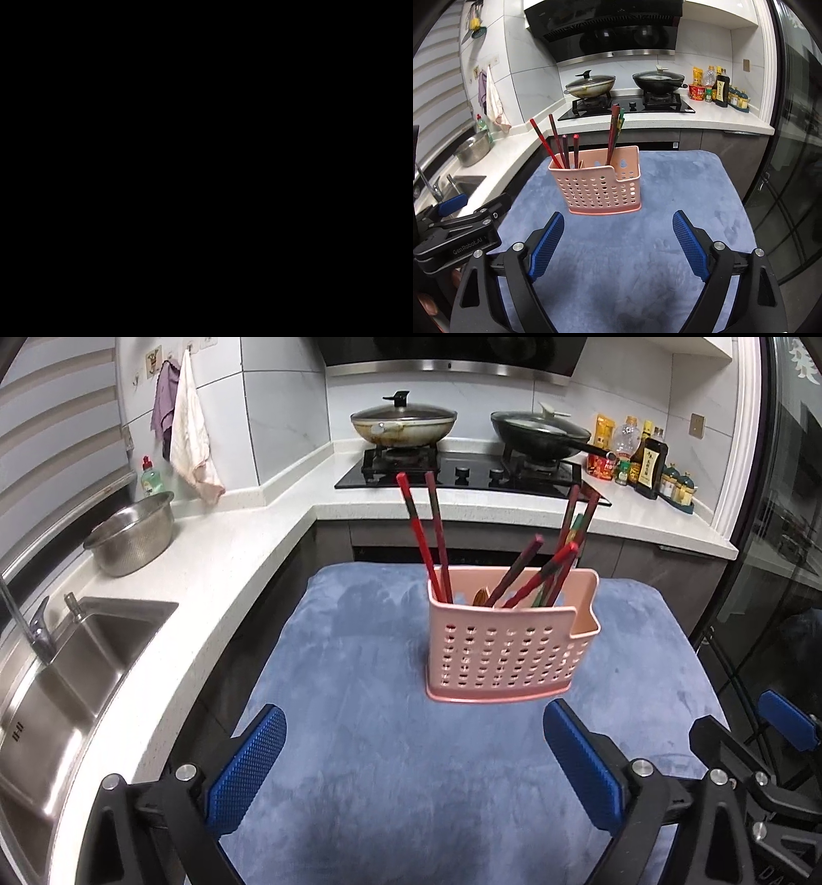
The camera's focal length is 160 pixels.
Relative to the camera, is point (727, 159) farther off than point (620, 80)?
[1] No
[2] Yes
1
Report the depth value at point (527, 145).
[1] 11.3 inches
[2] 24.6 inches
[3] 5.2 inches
2
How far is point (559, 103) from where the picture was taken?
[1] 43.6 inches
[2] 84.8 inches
1
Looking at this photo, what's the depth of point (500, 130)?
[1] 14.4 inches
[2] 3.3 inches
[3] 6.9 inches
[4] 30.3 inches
4
